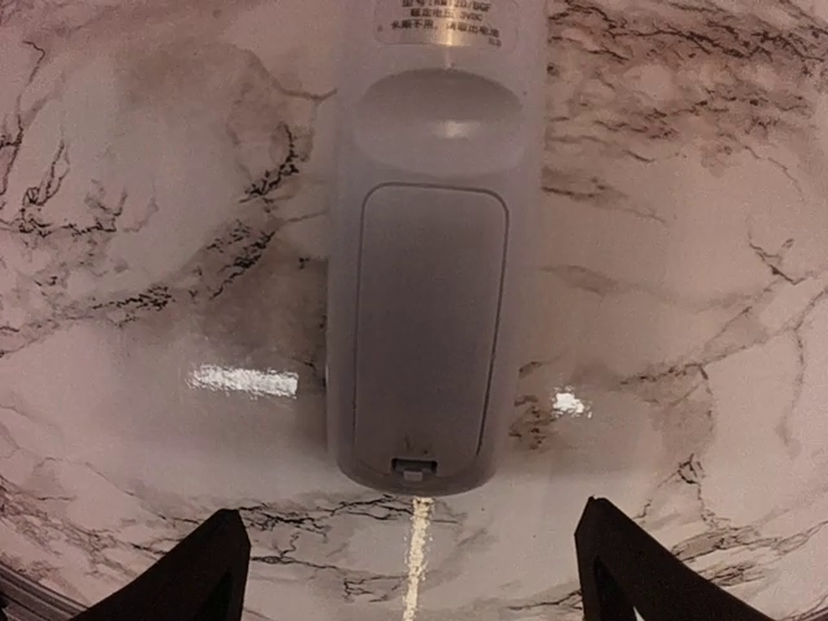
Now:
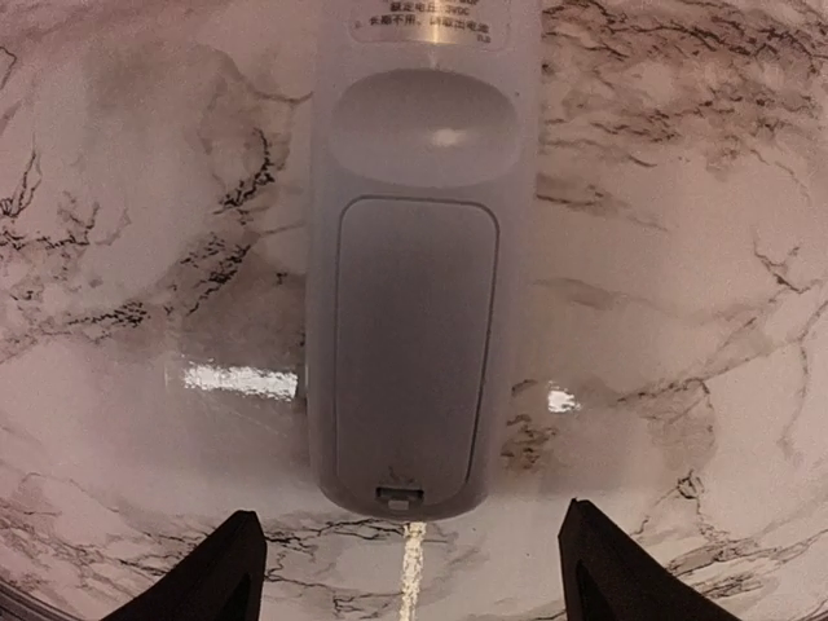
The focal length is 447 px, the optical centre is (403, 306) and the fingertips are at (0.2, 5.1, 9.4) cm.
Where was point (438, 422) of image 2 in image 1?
[452, 393]
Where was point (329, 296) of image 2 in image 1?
[353, 273]
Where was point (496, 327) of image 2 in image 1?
[505, 308]
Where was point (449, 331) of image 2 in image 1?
[463, 307]
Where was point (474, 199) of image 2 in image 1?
[485, 187]
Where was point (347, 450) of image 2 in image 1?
[367, 420]
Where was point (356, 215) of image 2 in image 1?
[378, 200]
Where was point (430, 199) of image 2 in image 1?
[445, 187]
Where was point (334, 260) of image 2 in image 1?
[357, 242]
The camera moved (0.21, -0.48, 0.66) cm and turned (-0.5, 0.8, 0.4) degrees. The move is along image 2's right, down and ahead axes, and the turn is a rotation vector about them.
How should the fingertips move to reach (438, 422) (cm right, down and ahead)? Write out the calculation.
Match in image 1: (452, 393)
Lens distortion: small
Corrected for the turn = (452, 393) rotated by (0.5, -0.8, -0.4) degrees = (446, 389)
Disparity in y = 389 - 422 = -33 px
Pixels from centre = 389 - 306 = 83 px
Depth = (focal length * move down - pixels from centre * move ahead) / disparity = (447 * (-0.48) - 83 * 0.66) / (-33) = (-214.56 - 54.78) / (-33) = -269.34 / (-33) = 8.2 cm
Right of the camera = (x - centre x) * depth / focal length = (438 - 403) * 8.2 / 447 = 0.6 cm
Down from the camera = (y - centre y) * depth / focal length = (422 - 306) * 8.2 / 447 = 2.1 cm
Offset = (right, down, depth) - fingertips = (0.6, 2.1, 8.2) - (0.2, 5.1, 9.4) = (0.4, -3.0, -1.2) cm
Between the fingers? no
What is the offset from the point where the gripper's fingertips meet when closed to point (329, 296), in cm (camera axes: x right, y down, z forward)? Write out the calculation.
Match in image 1: (353, 273)
Lens distortion: small
Corrected for the turn = (353, 273) rotated by (0.5, -0.8, -0.4) degrees = (346, 269)
Disparity in y = 269 - 296 = -27 px
Pixels from centre = 269 - 306 = -37 px
Depth = (focal length * move down - pixels from centre * move ahead) / disparity = (447 * (-0.48) - (-37) * 0.66) / (-27) = (-214.56 - (-24.42)) / (-27) = -190.14 / (-27) = 7.0 cm
Right of the camera = (x - centre x) * depth / focal length = (329 - 403) * 7.0 / 447 = -1.2 cm
Down from the camera = (y - centre y) * depth / focal length = (296 - 306) * 7.0 / 447 = -0.2 cm
Offset = (right, down, depth) - fingertips = (-1.2, -0.2, 7.0) - (0.2, 5.1, 9.4) = (-1.4, -5.3, -2.4) cm
Between the fingers? no
